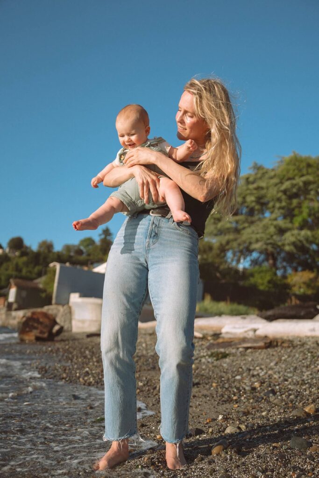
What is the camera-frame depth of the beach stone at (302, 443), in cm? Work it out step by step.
Opposite edges: (290, 441), (310, 447)
Real size across the view ≈ 13.0 cm
Size in pixels = sqrt((310 - 290)^2 + (447 - 441)^2) = 21 px
Focal length ≈ 420 px
Depth = focal length * real size / size in pixels = 420 * 13.0 / 21 = 260.0 cm
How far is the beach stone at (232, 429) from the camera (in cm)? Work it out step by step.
Opposite edges: (224, 430), (240, 430)
Real size across the view ≈ 11.7 cm
Size in pixels = 240 - 224 = 16 px
Depth = focal length * real size / size in pixels = 420 * 11.7 / 16 = 307.1 cm
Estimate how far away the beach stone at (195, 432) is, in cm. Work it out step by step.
Opposite edges: (188, 433), (204, 432)
Real size across the view ≈ 12.0 cm
Size in pixels = sqrt((204 - 188)^2 + (433 - 432)^2) = 16 px
Depth = focal length * real size / size in pixels = 420 * 12.0 / 16 = 315.0 cm
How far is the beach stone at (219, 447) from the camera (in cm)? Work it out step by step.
Opposite edges: (226, 439), (211, 454)
Real size across the view ≈ 12.9 cm
Size in pixels = sqrt((226 - 211)^2 + (454 - 439)^2) = 21 px
Depth = focal length * real size / size in pixels = 420 * 12.9 / 21 = 258.0 cm
